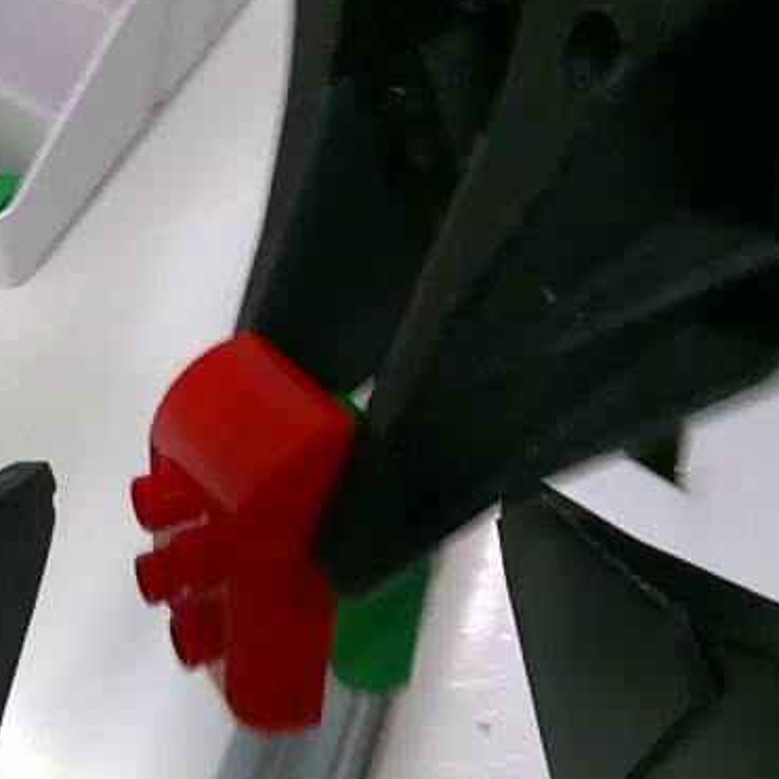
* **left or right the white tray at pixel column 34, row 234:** left
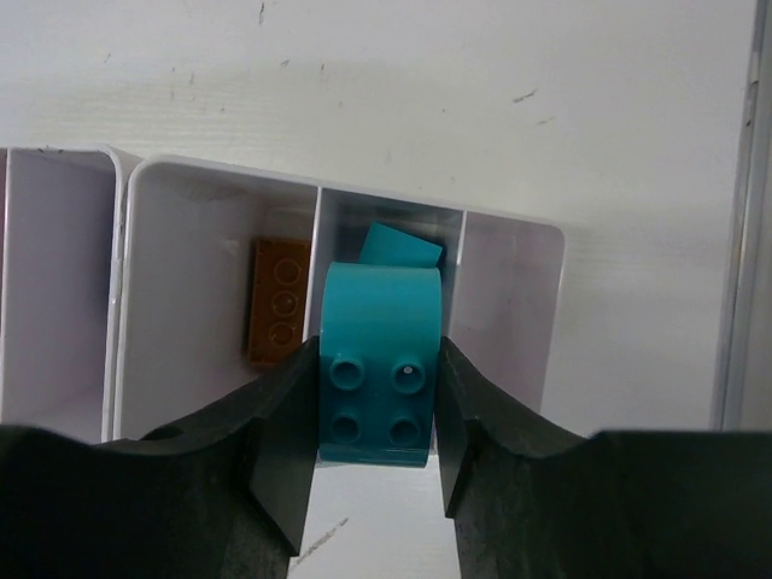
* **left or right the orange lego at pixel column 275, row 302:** left
